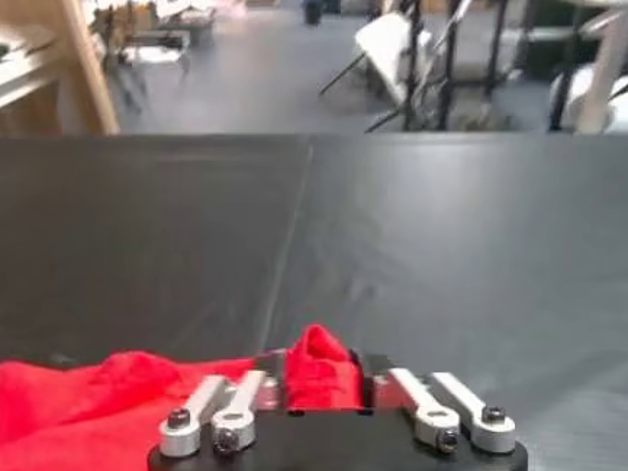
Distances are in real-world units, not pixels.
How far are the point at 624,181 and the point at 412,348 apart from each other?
0.27 meters

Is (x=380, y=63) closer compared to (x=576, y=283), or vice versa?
(x=576, y=283)

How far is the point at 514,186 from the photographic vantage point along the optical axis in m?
0.40

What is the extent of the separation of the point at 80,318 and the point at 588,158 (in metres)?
0.43

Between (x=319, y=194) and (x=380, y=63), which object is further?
(x=380, y=63)

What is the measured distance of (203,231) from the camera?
36.1cm

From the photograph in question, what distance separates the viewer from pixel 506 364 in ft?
0.80

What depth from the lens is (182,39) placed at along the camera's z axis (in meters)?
4.80

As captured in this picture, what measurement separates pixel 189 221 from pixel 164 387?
0.15m

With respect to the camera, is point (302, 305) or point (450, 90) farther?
point (450, 90)

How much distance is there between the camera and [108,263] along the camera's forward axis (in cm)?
33.2

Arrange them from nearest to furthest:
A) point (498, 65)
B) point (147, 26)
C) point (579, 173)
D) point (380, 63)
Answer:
1. point (579, 173)
2. point (380, 63)
3. point (498, 65)
4. point (147, 26)

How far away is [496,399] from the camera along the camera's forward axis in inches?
8.92

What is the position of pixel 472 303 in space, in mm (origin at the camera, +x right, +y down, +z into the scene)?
(93, 40, 284)

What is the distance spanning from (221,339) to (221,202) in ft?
0.52

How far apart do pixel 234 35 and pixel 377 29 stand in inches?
102.24

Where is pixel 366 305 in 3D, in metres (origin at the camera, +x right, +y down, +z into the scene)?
(0.031, 0.042, 0.286)

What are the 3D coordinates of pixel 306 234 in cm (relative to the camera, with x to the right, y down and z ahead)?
(-0.6, -0.1, 35.2)

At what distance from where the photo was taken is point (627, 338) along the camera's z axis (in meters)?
0.26

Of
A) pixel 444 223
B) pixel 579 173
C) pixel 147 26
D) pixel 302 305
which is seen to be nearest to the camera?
pixel 302 305

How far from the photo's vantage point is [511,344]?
0.838 ft

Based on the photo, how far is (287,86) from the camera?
137.93 inches

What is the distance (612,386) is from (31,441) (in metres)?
0.27
